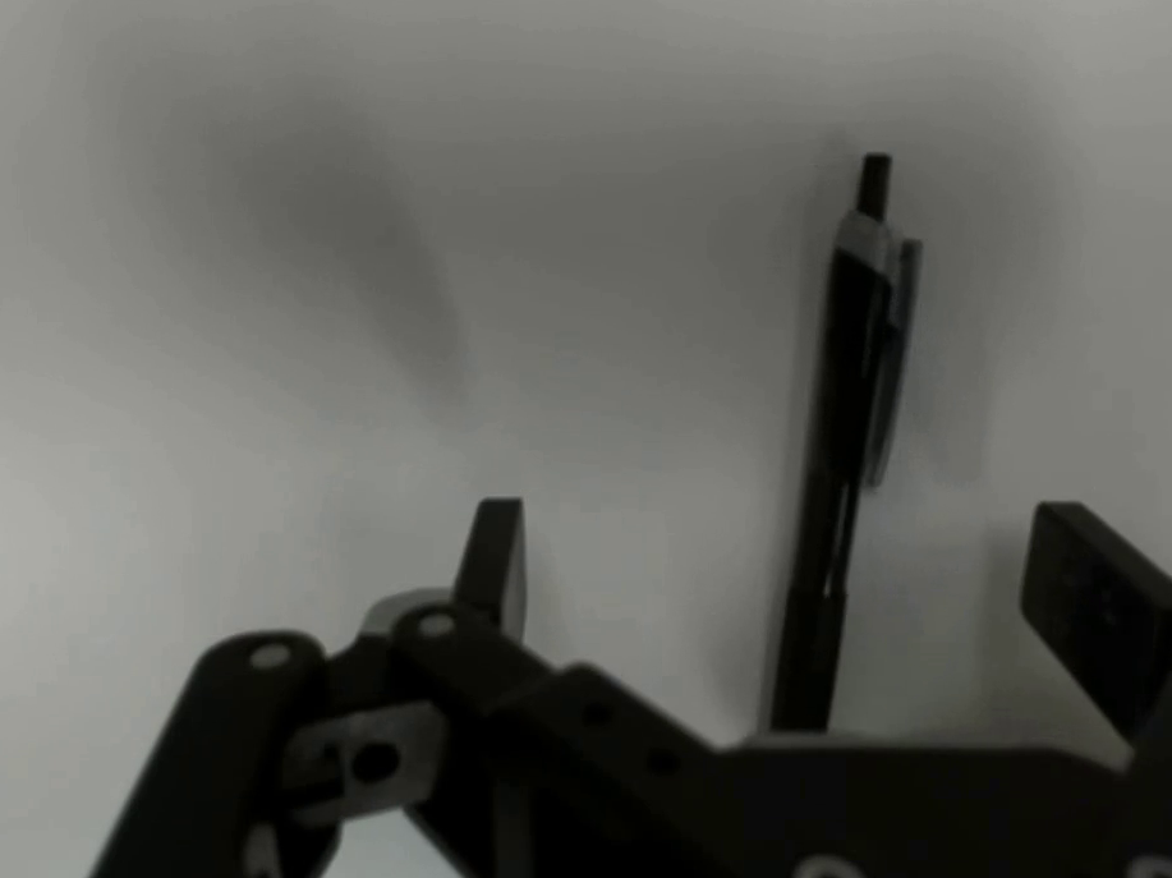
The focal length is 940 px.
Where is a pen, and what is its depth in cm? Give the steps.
Position in the image: (859, 352)
Edge pixels: (808, 440), (887, 451)
Size in pixels = √((887 - 808)² + (451 - 440)²) = 80 px
Actual size ≈ 1.5 cm
Depth = focal length · actual size / size in pixels = 940 · 1.5 / 80 = 17.6 cm
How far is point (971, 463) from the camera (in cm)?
18.1
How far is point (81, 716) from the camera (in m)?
0.220
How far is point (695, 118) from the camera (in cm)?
16.6
